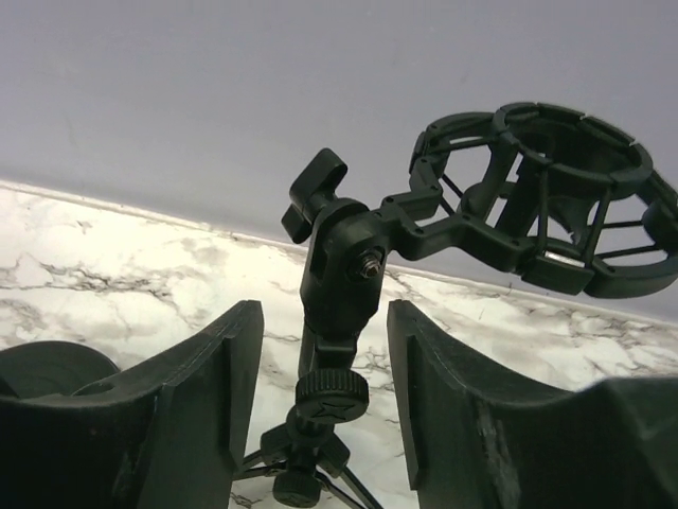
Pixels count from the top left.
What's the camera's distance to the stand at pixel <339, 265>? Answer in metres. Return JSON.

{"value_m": 0.107}

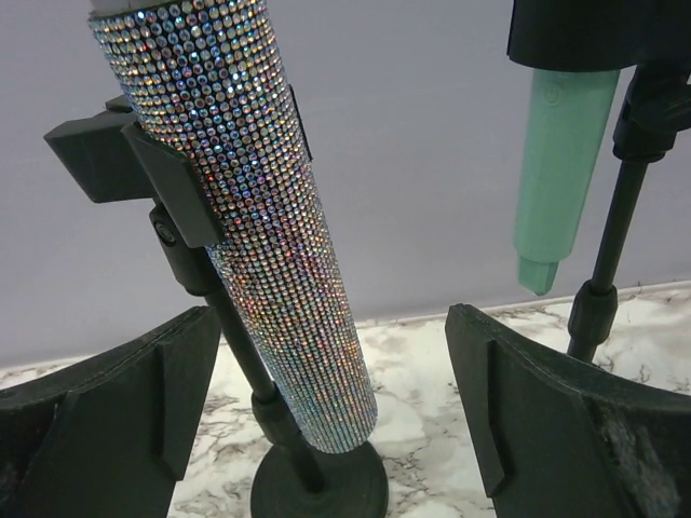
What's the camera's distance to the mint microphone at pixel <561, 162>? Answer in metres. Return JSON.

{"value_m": 0.192}

